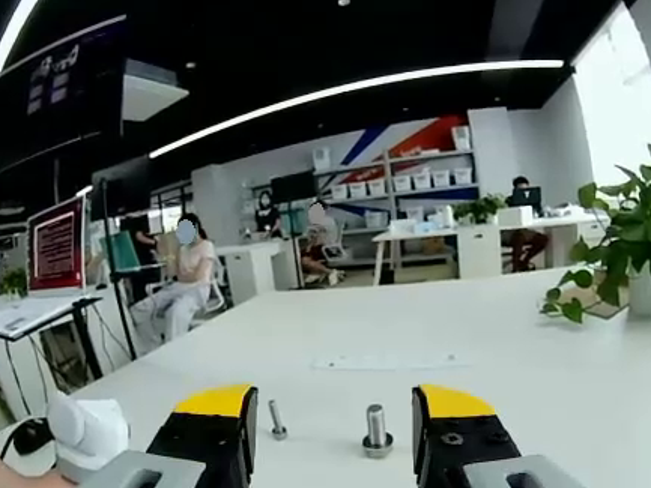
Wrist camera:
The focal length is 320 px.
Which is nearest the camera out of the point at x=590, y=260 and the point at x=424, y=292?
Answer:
The point at x=590, y=260.
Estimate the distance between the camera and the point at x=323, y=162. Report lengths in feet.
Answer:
Approximately 18.5 feet.
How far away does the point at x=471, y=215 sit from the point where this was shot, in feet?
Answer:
Approximately 11.4 feet.
